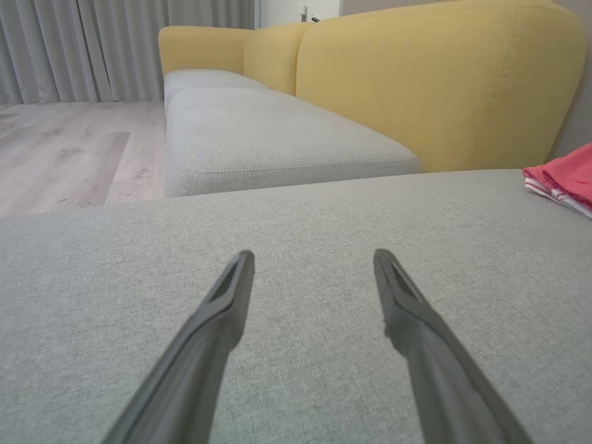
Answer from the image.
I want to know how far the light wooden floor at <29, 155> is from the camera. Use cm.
Estimated at 155.7 cm.

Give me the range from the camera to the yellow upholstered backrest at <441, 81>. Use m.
Roughly 0.686 m from the viewpoint.

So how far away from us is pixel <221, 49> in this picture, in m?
The camera is 2.429 m from pixel <221, 49>.

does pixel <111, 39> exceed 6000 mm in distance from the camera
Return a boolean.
false

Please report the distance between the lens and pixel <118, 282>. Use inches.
Approximately 7.9 in.

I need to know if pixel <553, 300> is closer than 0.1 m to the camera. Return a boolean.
false

